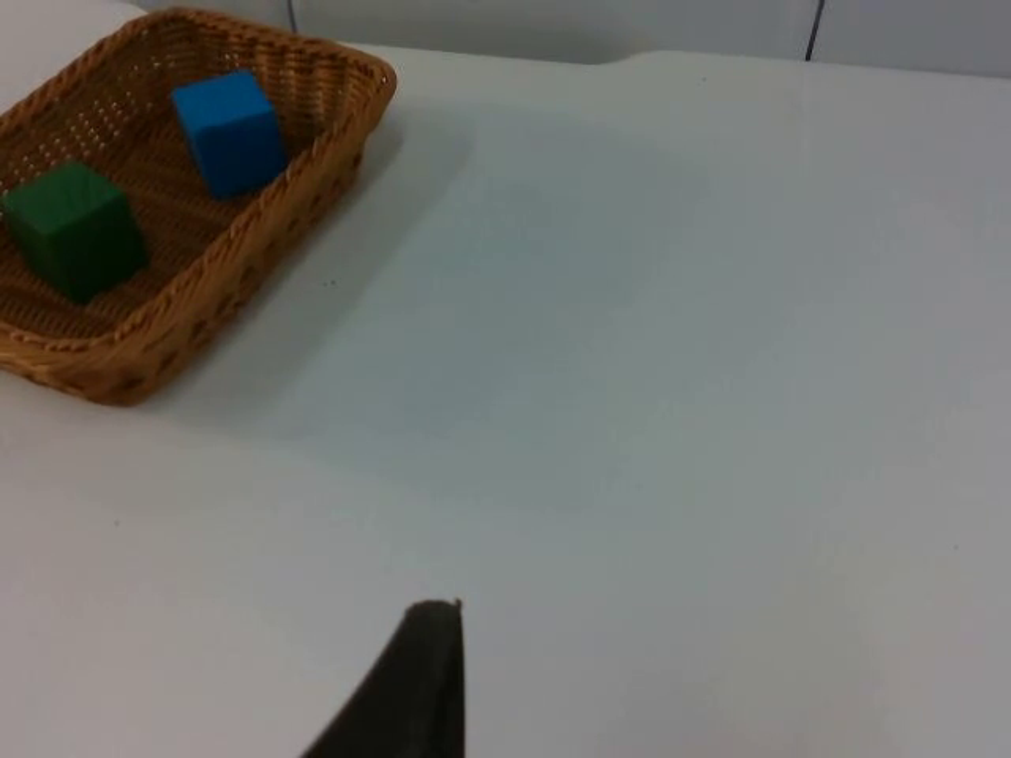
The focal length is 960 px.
Question: With y growing downward, would a filter keeping objects whose y is smaller than the y of the blue cube at x=226, y=114 keep the green cube at x=75, y=229?
Answer: no

Question: If a hook dragged the green cube at x=75, y=229 horizontally until it reached the nearer side edge of the picture, would it move left or right?
Answer: left

